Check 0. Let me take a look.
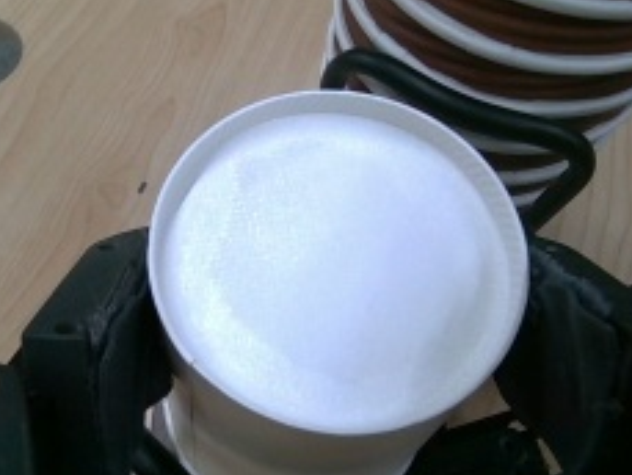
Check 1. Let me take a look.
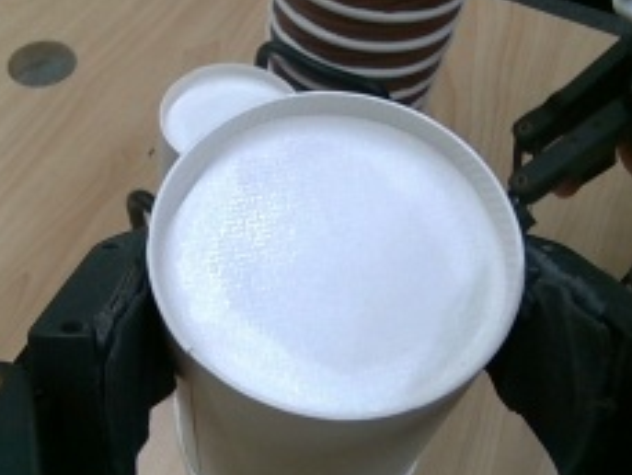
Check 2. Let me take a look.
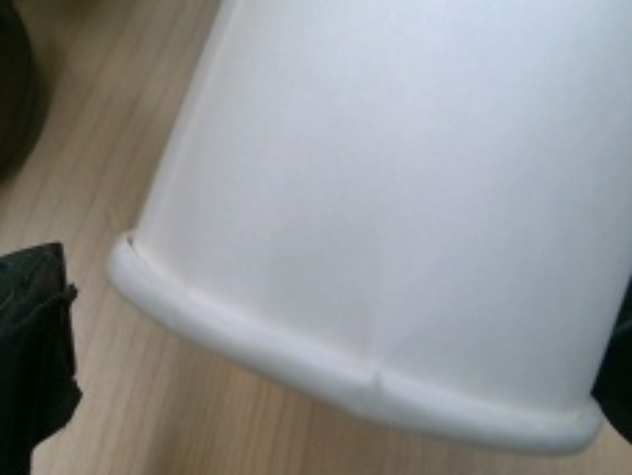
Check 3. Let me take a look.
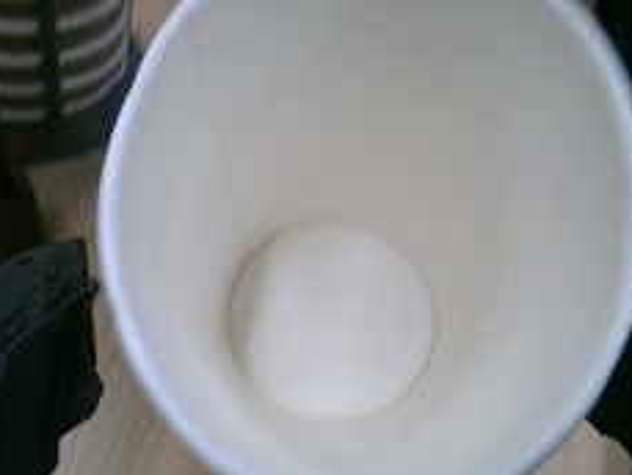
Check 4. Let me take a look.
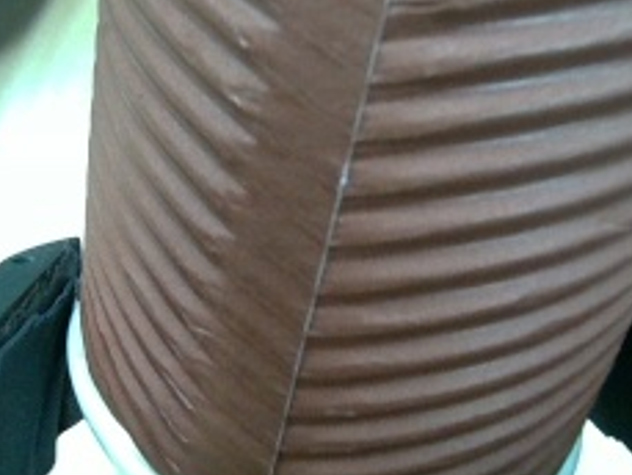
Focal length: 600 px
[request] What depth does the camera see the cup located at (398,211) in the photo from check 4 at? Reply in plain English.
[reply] That's 5.0 cm.
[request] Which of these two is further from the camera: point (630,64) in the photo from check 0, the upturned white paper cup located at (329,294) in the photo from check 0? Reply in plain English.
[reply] Point (630,64) in the photo from check 0, by depth.
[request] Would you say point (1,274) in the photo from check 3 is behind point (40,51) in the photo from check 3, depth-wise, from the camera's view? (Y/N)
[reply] N
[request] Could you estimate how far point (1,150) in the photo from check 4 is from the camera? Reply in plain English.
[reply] It's roughly 16.1 cm from the lens.
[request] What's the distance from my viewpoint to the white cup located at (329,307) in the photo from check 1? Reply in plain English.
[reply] Its depth is about 7.9 cm.
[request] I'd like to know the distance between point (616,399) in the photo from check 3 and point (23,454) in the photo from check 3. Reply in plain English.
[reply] Looks like 8.3 cm.
